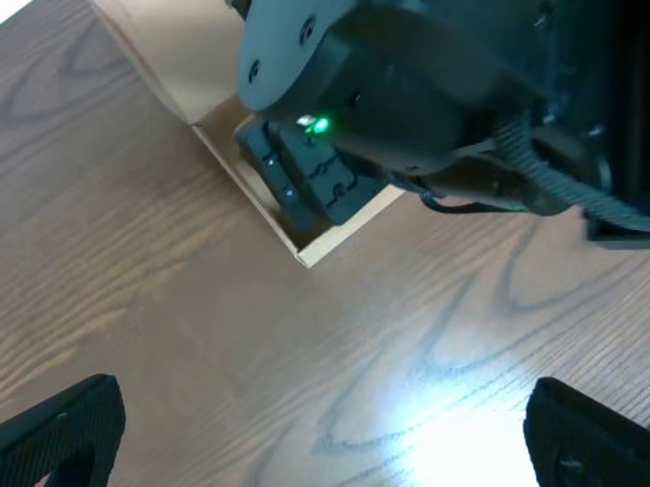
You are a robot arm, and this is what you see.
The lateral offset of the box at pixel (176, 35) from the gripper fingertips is 12.0 centimetres to the left.
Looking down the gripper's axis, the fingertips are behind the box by 33.4 centimetres.
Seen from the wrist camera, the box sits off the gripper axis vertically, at 6.8 centimetres up.
